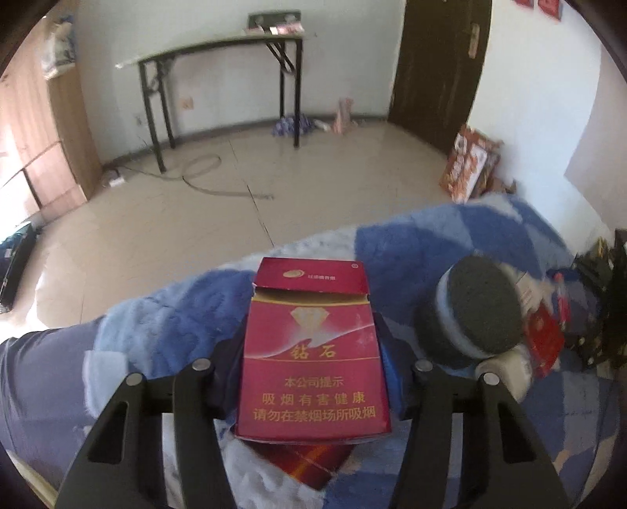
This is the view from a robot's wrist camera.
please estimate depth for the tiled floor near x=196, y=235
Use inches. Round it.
~34 in

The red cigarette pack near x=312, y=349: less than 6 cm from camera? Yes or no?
No

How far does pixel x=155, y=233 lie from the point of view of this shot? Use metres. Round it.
~0.85 m

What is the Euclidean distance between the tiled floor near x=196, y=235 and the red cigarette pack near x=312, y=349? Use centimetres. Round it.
~89 cm

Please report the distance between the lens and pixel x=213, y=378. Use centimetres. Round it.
~7 cm

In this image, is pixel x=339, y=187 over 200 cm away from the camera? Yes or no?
No

